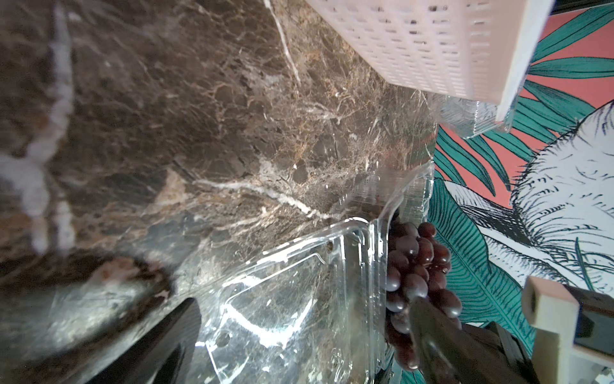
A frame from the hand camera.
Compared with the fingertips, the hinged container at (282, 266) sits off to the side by 1.4 cm left.
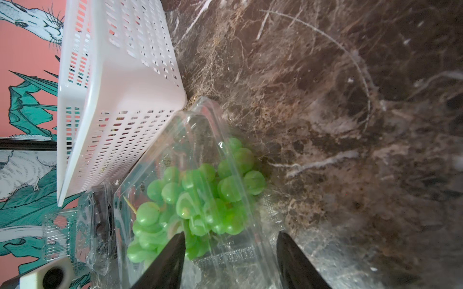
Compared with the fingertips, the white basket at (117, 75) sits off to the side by 8.8 cm left.
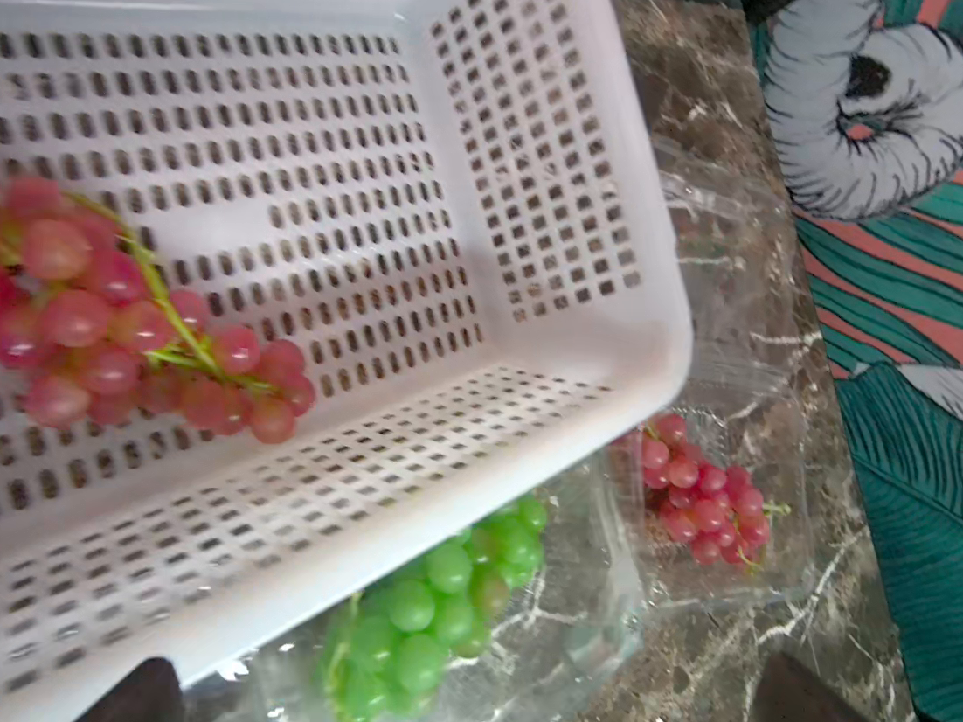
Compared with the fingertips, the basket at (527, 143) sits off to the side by 3.4 cm right.
